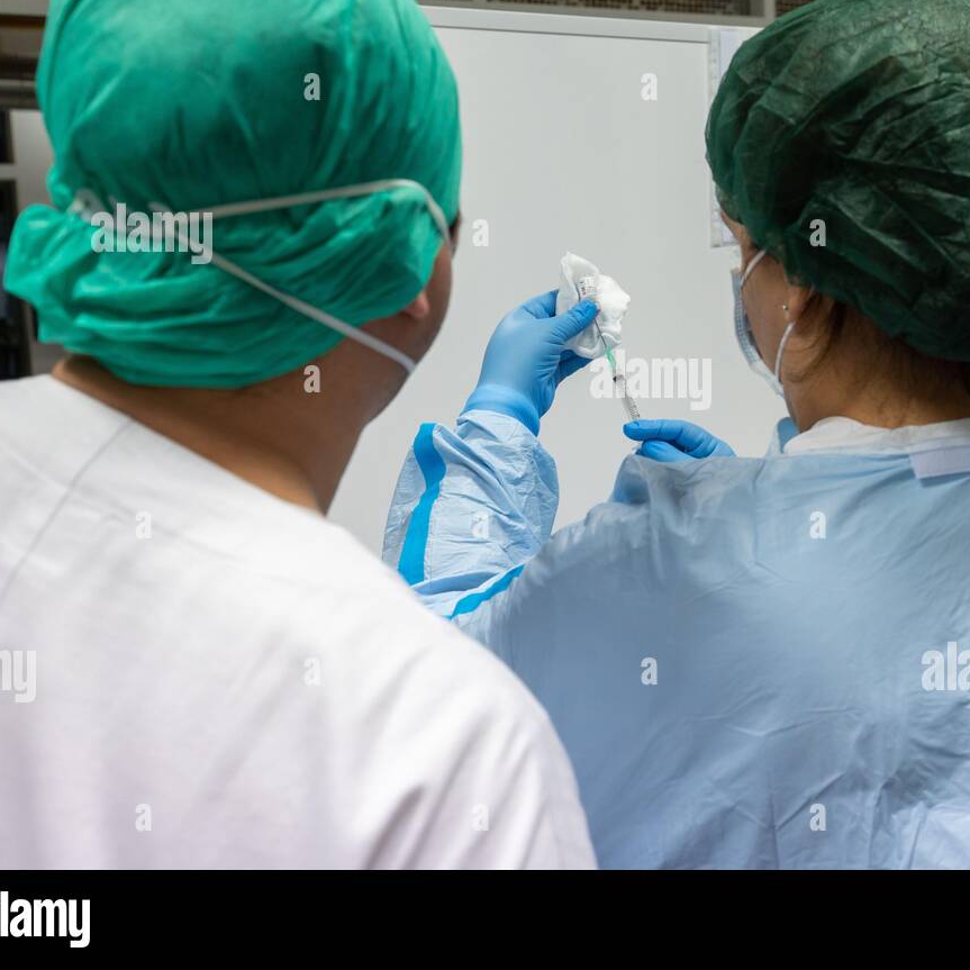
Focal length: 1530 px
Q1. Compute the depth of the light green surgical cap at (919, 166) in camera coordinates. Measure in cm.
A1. 90.6 centimetres

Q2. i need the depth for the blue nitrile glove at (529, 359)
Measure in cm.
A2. 122.0 centimetres

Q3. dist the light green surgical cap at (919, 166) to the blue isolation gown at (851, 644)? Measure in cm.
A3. 28.5 centimetres

